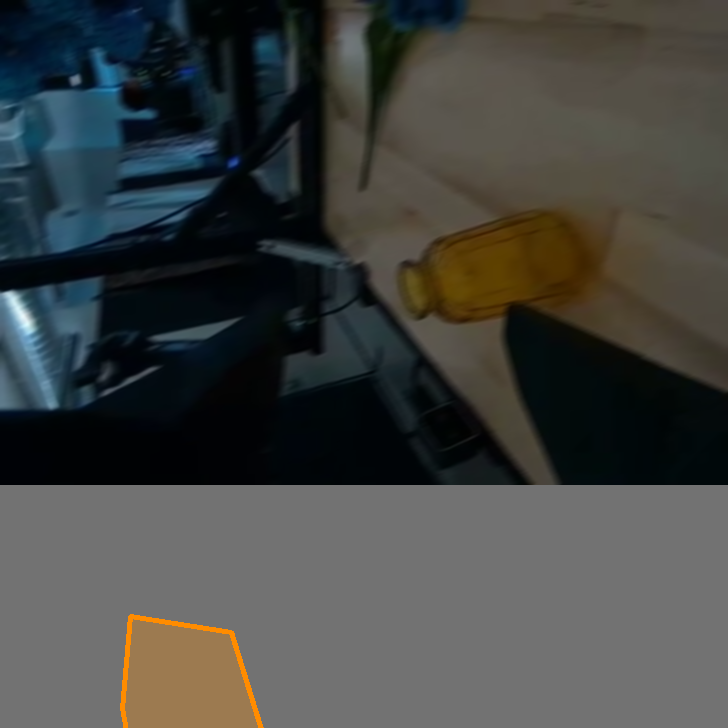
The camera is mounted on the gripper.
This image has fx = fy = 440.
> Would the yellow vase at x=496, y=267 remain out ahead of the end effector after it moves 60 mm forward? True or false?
True.
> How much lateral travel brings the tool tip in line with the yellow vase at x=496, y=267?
70 mm to the right.
